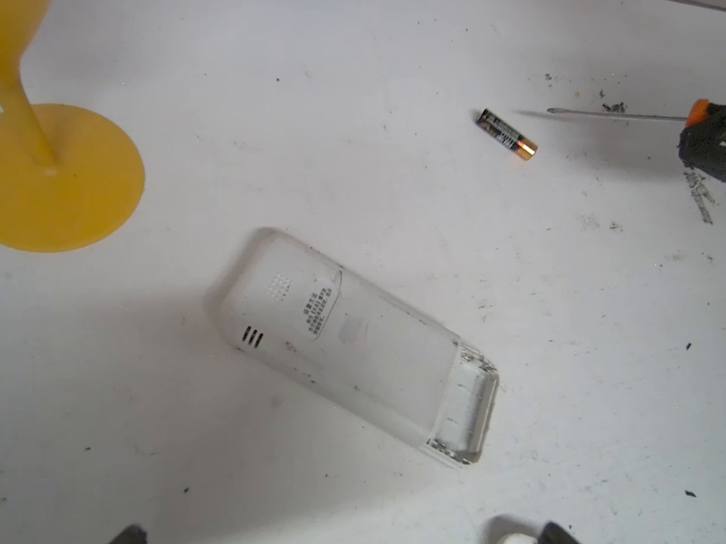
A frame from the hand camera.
If you listed the objects in the order a Hebrew reader scans a line, which comes first, the remote control or the yellow goblet?
The remote control.
For someone looking through this camera's viewfinder, is the yellow goblet on their right or left?
Left.
